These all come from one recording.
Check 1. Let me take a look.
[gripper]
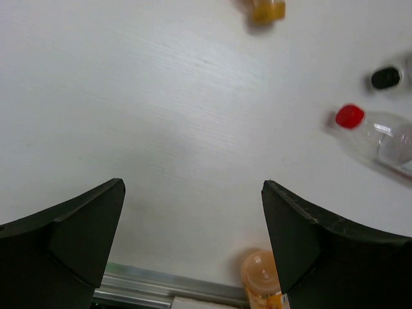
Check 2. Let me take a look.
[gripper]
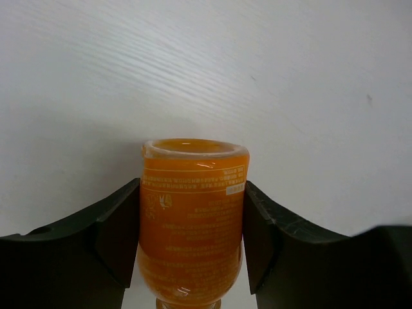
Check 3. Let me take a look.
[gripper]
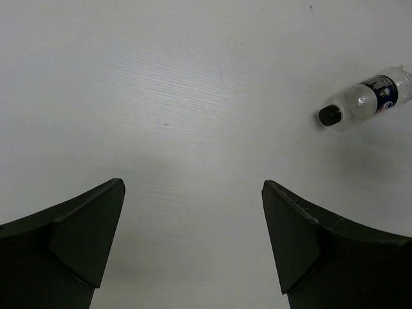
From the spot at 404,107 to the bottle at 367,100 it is 14 centimetres.
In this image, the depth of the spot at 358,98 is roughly 37 centimetres.
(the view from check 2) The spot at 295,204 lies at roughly 23 centimetres from the camera.
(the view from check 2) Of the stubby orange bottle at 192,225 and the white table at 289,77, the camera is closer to the stubby orange bottle.
